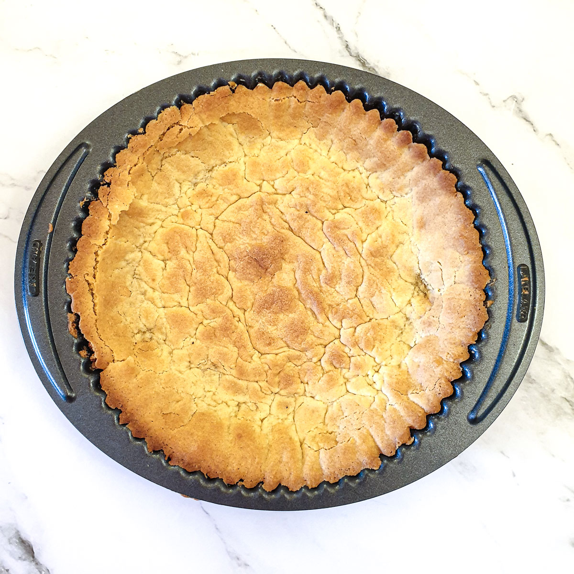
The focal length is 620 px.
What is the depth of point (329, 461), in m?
0.370
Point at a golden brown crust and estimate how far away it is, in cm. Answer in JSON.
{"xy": [276, 286], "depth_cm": 38.6}
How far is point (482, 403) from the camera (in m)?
0.372
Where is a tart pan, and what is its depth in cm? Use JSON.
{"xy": [412, 115], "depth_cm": 38.2}
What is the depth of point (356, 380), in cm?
38.3
